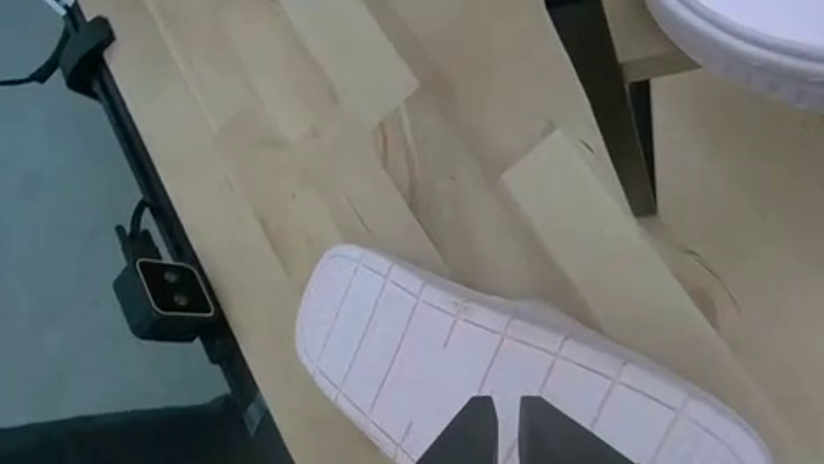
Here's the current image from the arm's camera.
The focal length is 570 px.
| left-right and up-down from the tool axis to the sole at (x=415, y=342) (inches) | left 1.2, then down 1.8 |
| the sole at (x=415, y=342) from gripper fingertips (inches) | 6.2 |
